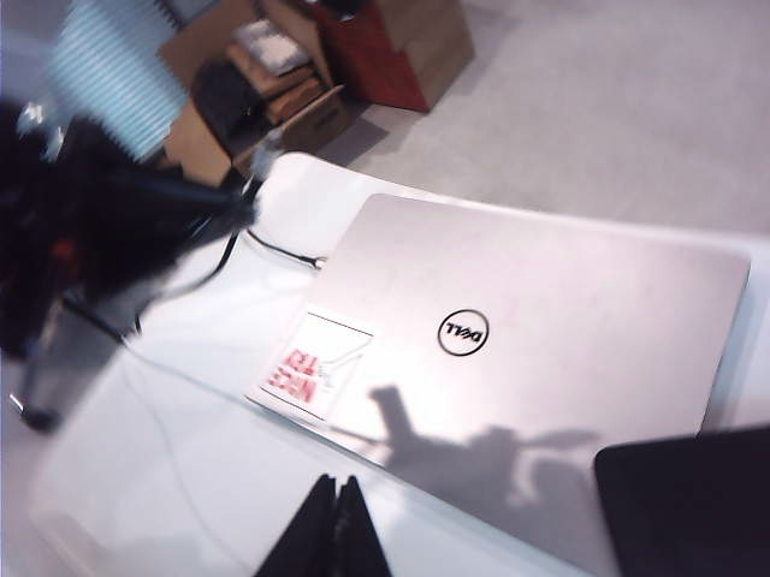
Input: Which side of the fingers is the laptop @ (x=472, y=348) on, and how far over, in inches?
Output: right: 2.5 inches
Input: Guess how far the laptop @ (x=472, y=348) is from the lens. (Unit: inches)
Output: 15.7 inches
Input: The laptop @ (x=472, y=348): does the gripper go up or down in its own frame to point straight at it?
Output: down
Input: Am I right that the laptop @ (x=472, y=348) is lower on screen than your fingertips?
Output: no
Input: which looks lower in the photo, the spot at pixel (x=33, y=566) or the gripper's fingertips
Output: the spot at pixel (x=33, y=566)
